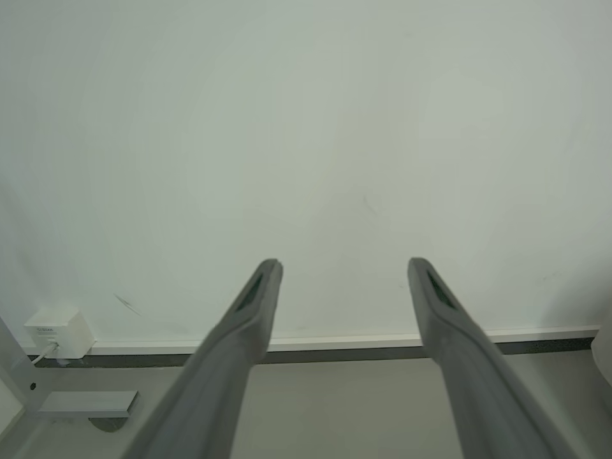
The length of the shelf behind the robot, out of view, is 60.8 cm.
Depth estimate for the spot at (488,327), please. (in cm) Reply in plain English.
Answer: The spot at (488,327) is at a depth of 61.3 cm.
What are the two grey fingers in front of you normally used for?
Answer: Gripping and holding objects
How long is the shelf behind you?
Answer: 60.8 cm
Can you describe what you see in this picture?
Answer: I see my two grey gripper fingers in front of a plain, pale wall with a few scuff marks, with a white box at the lower left and a grey floor below.
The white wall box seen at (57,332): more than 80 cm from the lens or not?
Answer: No
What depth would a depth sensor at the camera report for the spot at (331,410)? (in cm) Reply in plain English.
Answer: From where the picture was taken, the spot at (331,410) is about 57.2 cm away.
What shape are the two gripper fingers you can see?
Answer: Long and tapered
